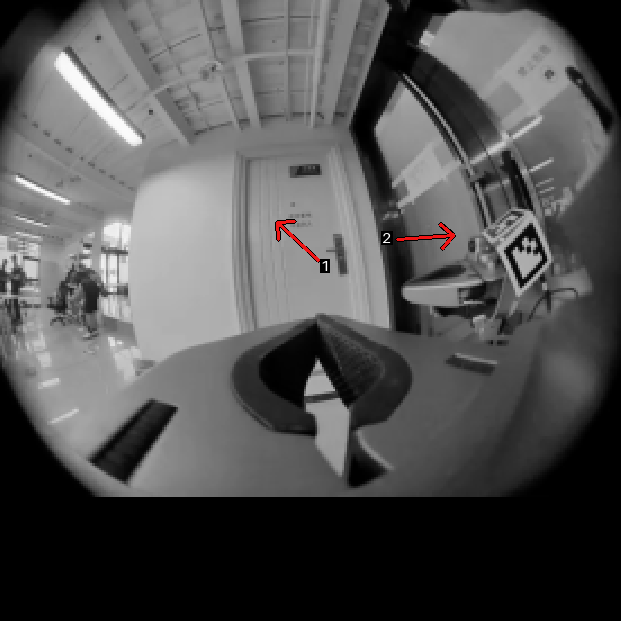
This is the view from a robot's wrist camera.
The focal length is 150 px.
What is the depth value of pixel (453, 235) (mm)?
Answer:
Around 628 mm
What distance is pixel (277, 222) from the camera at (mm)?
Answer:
Around 1210 mm
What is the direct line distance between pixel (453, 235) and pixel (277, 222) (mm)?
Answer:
Around 1218 mm
